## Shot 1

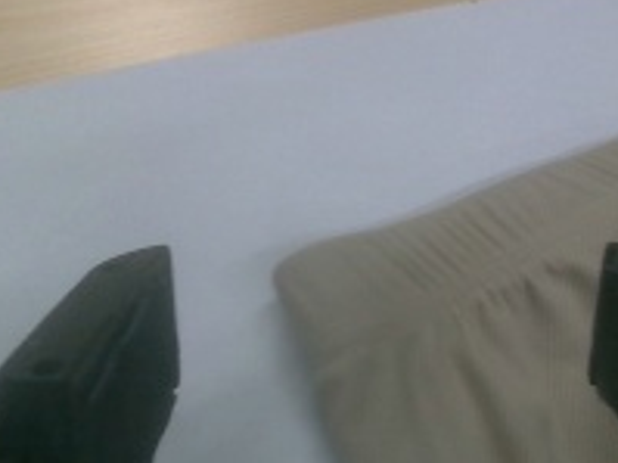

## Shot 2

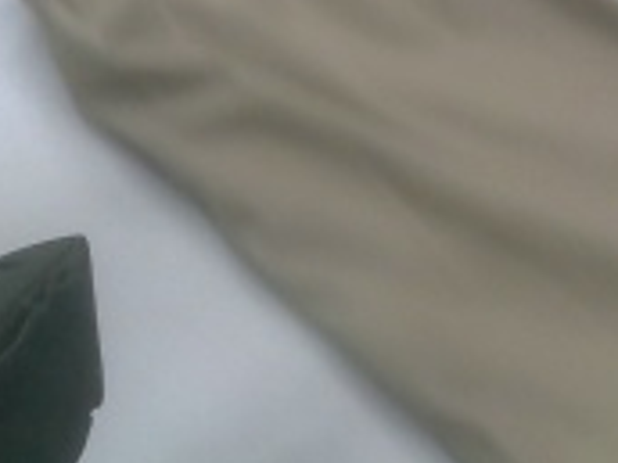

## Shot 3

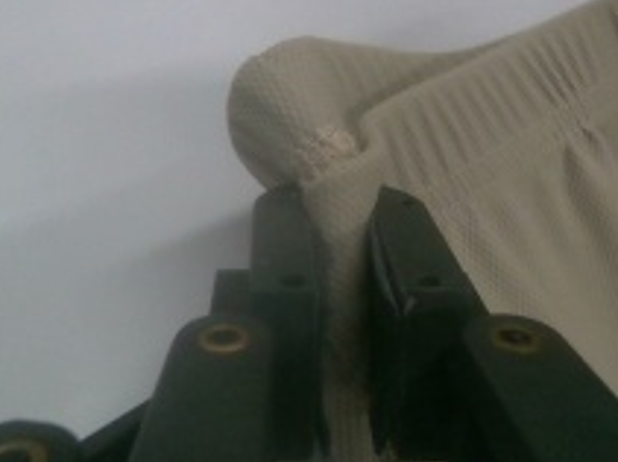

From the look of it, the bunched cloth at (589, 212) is 0.17 m from the camera.
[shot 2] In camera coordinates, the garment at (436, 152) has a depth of 0.21 m.
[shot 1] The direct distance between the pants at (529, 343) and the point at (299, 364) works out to 0.05 m.
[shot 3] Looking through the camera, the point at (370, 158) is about 0.11 m away.
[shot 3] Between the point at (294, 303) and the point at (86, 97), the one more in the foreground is the point at (294, 303).
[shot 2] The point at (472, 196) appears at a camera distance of 0.20 m.
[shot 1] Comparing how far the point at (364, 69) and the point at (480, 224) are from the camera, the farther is the point at (364, 69).
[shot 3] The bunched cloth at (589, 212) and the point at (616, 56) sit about 0.04 m from each other.
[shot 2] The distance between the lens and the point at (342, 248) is 0.19 m.
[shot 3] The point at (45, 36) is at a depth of 0.17 m.
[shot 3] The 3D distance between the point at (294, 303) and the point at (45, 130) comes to 0.10 m.
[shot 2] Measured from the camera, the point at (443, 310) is 0.18 m away.
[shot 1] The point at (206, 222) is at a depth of 0.16 m.
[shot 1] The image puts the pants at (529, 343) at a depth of 0.15 m.
